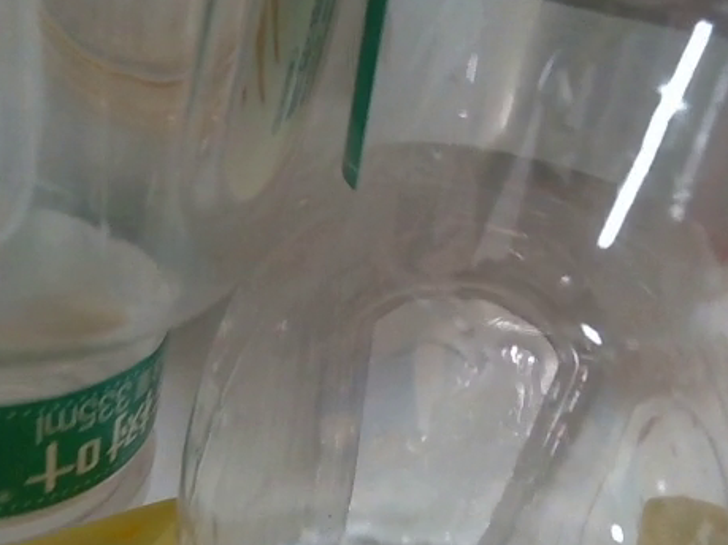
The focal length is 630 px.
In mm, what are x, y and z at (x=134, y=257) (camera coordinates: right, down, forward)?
(-39, -2, 110)

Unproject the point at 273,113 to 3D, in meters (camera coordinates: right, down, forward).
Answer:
(-0.013, -0.024, 0.095)

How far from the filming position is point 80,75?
95 mm

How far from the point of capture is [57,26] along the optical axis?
0.093 m

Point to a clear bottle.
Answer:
(478, 442)

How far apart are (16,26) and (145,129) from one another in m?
0.022

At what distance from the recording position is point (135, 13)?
9.0 centimetres

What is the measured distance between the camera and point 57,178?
0.104 metres

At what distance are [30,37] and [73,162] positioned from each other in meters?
0.019

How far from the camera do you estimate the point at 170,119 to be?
0.314ft

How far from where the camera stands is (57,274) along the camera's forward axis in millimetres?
109

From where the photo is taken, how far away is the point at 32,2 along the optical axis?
3.61 inches

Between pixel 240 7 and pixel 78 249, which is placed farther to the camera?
pixel 78 249

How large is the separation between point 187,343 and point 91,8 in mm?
56

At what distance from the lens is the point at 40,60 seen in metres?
0.095

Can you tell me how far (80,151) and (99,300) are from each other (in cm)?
2.5
